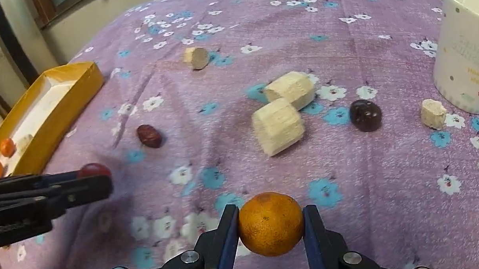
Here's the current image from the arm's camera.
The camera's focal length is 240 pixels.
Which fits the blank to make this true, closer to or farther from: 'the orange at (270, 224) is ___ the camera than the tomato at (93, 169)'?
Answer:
closer to
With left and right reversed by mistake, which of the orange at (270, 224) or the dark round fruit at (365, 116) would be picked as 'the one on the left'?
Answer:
the dark round fruit
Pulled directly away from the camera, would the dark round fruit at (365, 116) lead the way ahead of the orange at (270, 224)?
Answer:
yes
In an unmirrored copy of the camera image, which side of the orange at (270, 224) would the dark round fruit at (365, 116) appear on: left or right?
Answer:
right
